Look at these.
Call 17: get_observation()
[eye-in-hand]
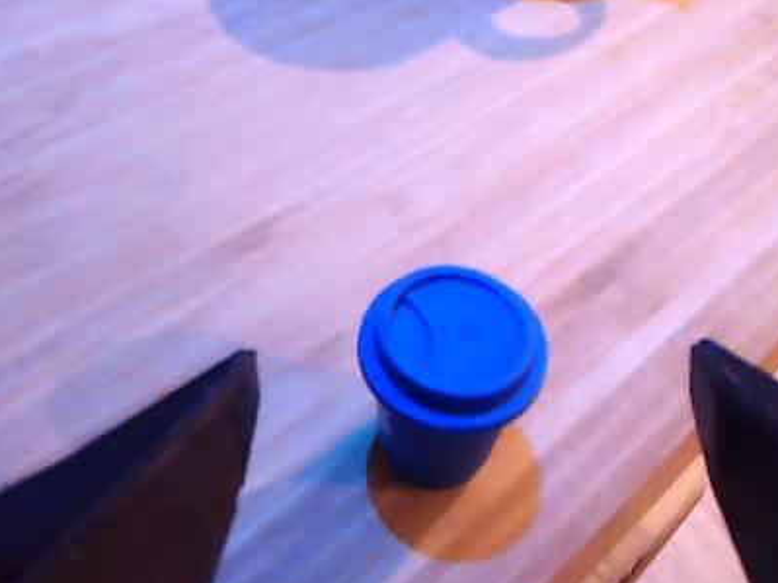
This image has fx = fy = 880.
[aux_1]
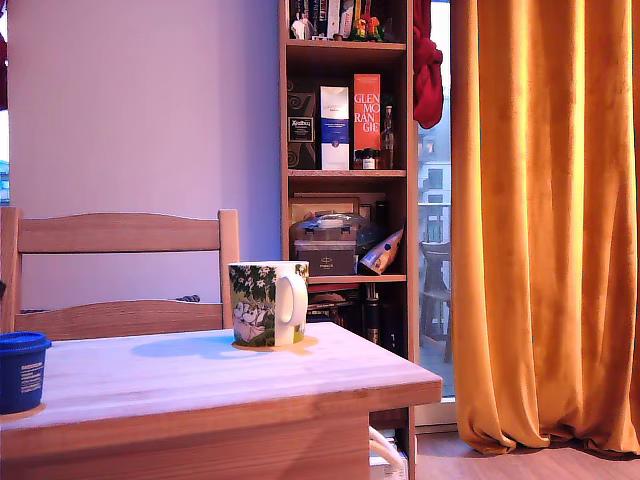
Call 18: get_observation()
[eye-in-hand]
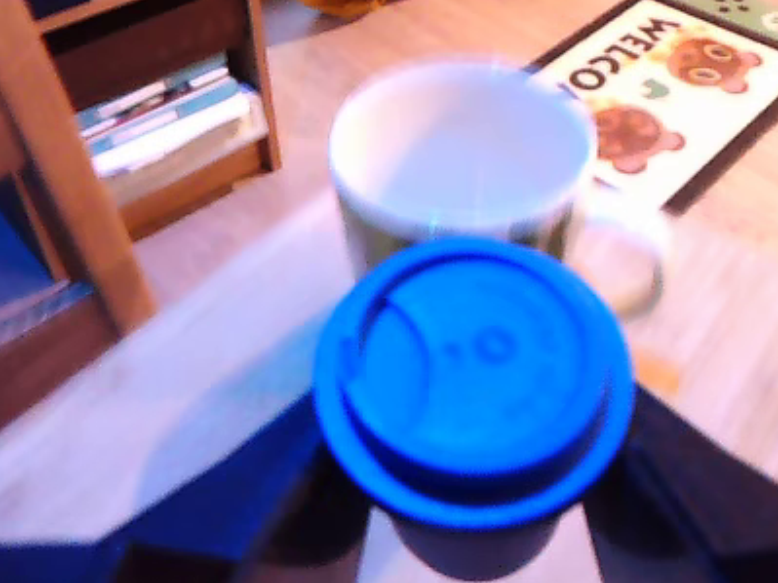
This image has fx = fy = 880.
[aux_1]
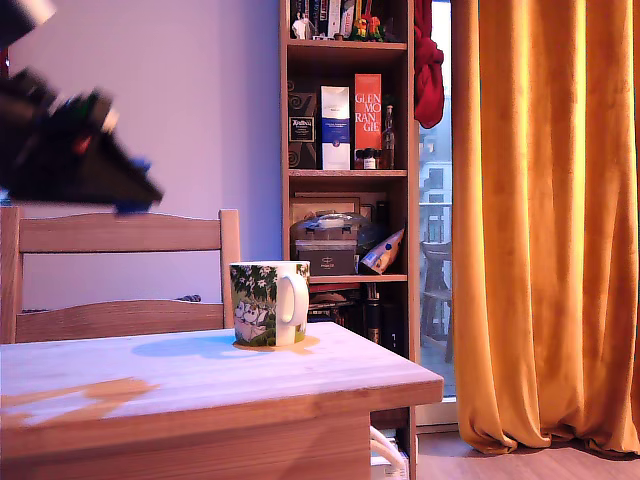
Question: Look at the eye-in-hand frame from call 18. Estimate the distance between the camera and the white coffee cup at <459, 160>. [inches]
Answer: It's roughly 12.6 inches from the lens.

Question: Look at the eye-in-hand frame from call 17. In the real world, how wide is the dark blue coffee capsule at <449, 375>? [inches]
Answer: Around 1.4 inches, I'd say.

